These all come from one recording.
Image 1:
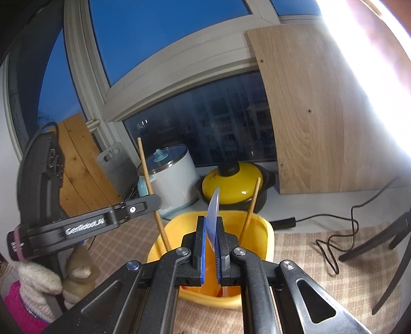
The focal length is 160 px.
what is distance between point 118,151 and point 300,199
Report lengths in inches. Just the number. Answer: 28.1
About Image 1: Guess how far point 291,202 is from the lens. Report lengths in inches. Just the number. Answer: 13.7
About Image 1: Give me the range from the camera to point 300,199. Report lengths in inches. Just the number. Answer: 13.5
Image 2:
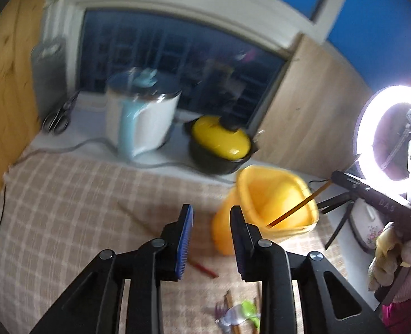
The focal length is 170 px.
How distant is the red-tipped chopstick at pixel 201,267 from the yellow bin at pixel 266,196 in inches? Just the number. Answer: 6.9
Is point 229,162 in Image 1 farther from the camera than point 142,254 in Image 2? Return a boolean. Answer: True
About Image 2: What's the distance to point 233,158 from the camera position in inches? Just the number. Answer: 14.8
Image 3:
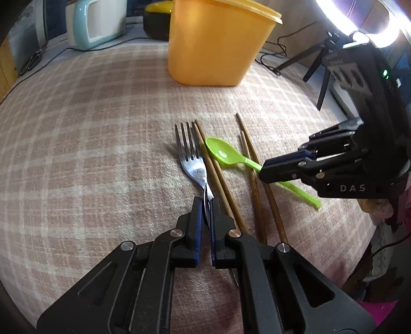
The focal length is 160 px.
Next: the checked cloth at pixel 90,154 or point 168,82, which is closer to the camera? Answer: checked cloth at pixel 90,154
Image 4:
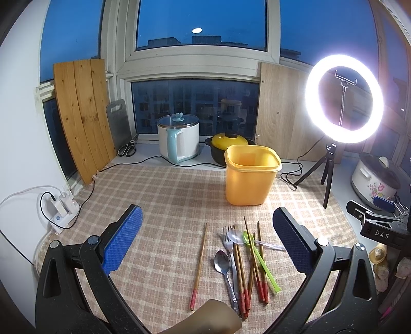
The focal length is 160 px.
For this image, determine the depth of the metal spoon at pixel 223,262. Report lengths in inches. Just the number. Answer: 11.2
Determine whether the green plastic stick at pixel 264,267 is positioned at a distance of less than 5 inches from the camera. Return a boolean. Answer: False
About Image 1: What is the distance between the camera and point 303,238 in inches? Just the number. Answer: 10.1
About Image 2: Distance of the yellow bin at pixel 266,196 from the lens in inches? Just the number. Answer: 12.3
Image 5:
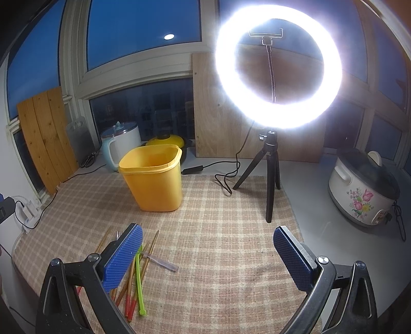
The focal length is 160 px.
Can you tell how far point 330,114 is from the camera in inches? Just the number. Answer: 21.2
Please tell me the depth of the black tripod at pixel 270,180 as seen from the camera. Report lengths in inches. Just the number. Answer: 13.1
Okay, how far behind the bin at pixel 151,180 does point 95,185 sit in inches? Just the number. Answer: 6.8
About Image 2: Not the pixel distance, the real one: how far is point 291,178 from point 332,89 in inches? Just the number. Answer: 14.3
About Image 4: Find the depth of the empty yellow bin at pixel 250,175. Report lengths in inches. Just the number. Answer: 14.3
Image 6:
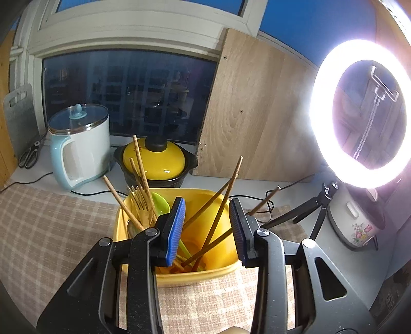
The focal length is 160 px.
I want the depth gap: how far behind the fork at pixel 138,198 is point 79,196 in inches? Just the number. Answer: 3.8
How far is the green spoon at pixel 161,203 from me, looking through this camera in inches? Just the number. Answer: 7.7
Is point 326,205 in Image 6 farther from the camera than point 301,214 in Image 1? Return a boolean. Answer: False
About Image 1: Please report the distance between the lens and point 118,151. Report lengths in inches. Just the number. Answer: 24.6
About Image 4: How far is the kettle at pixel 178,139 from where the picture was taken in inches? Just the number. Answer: 21.9
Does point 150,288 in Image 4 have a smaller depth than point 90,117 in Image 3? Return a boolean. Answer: False
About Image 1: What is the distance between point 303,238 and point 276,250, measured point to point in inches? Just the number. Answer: 2.4
